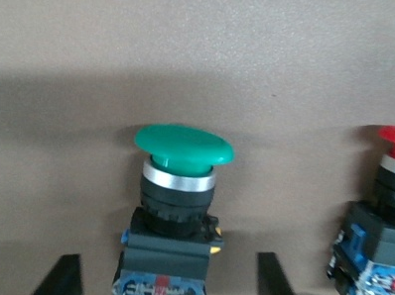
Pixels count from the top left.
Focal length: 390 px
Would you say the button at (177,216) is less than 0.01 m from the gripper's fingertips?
no

